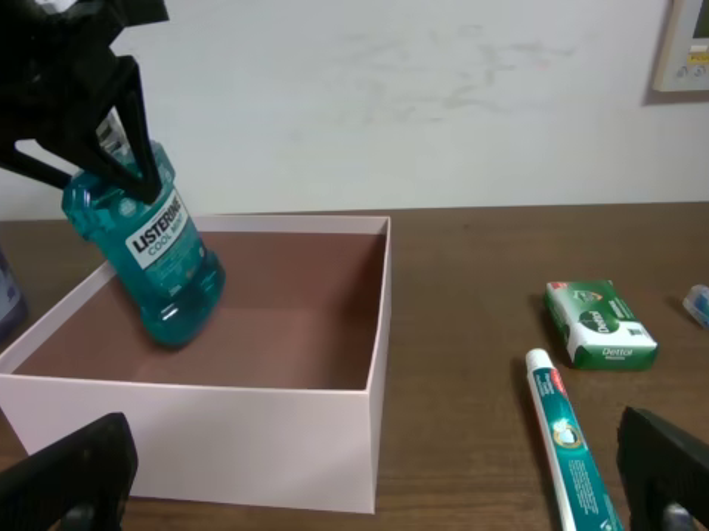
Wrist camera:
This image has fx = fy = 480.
depth from camera for the point at <423, 238>
(in centimeters) No need to be exact.

Approximately 55 cm

depth from camera for the point at <594, 350>
(in centimeters) No need to be exact.

Approximately 34 cm

depth from camera for the point at <6, 450>
(in centimeters) No need to be exact.

Approximately 31 cm

